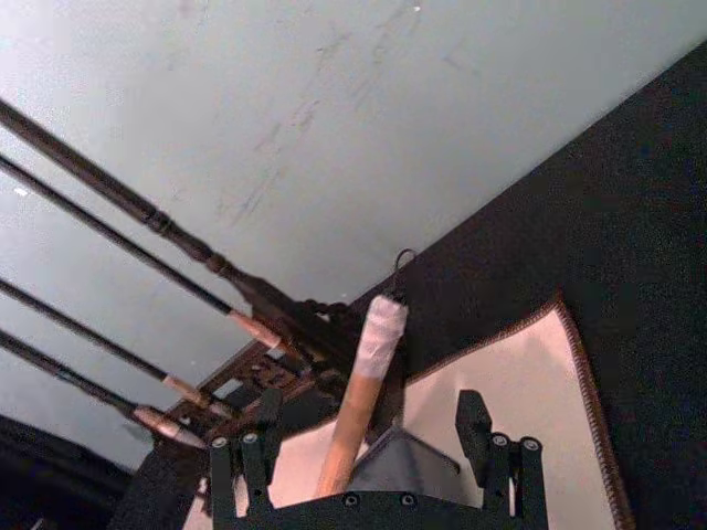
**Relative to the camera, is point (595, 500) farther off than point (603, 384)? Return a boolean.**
False

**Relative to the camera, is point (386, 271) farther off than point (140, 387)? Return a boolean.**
False

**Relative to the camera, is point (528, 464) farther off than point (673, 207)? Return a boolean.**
False

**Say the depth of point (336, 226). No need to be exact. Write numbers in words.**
Seventeen inches.

